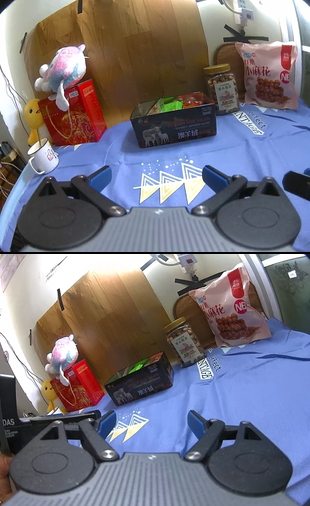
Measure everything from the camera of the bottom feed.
**Based on this photo, what's the distance between the surface at column 93, row 312 and the blue cloth near column 251, row 389? Round it.**
About 24 in

**I'm trying to figure out if the blue cloth near column 251, row 389 or the surface at column 56, row 381 is closer to the camera. Which?**
The blue cloth near column 251, row 389

**What's the length of the vector from the surface at column 56, row 381 to the surface at column 219, row 417? Round it.**
About 26 in

**I'd like the distance from the camera to the surface at column 219, row 417. Round it.**
About 8 in

**Estimate the extra distance from the camera to the surface at column 93, row 312 compared with the surface at column 231, row 326. Round it.**
About 7 in

**Would you say the surface at column 140, row 431 lies more than 7 in from where the camera is? (yes/no)**
Yes

**Please determine whether the surface at column 107, row 344 is closer to the camera than the surface at column 247, row 339. (yes/no)**
No

